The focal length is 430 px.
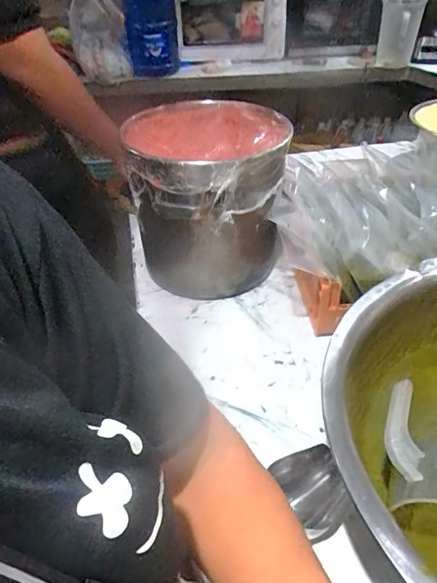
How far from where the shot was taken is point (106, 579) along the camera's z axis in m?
0.173

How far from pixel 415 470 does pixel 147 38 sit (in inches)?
82.06

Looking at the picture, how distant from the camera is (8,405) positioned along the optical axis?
15.8cm

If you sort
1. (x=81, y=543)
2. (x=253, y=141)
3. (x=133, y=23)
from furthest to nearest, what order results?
1. (x=133, y=23)
2. (x=253, y=141)
3. (x=81, y=543)

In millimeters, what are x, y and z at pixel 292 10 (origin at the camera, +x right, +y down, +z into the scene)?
(421, -1590, 2460)

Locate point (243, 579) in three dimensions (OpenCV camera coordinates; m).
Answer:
(0.016, 0.182, 0.274)

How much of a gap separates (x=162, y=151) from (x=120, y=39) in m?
1.647

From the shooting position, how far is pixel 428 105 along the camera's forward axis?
4.123 feet

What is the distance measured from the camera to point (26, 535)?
15.7cm

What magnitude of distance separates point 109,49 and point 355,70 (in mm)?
1222

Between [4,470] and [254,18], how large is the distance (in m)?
2.449

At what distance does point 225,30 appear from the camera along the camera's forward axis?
7.075 feet

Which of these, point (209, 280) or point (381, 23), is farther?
point (381, 23)

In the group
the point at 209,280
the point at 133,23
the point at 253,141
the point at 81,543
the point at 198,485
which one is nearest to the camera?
the point at 81,543

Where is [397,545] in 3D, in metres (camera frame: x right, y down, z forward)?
(0.149, 0.212, 0.362)

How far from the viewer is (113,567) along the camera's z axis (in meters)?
0.176

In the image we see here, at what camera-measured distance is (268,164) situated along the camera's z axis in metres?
0.708

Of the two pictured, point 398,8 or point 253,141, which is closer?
point 253,141

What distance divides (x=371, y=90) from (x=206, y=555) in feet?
8.093

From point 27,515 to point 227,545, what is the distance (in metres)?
0.165

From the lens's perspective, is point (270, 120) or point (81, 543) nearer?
point (81, 543)

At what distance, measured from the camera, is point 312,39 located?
99.86 inches

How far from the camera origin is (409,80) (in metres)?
2.056
